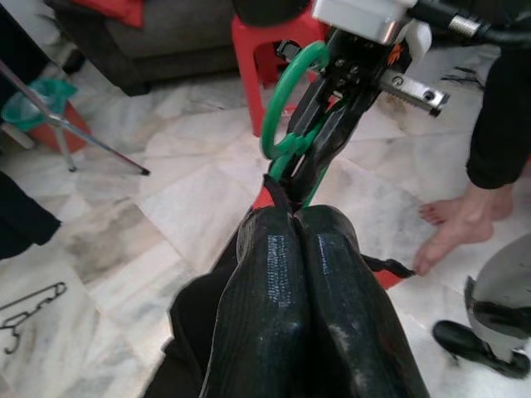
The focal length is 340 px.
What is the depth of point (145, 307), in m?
1.013
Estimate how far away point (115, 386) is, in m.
0.911
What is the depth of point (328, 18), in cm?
16.2
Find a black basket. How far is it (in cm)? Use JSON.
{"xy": [270, 16], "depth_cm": 96.5}
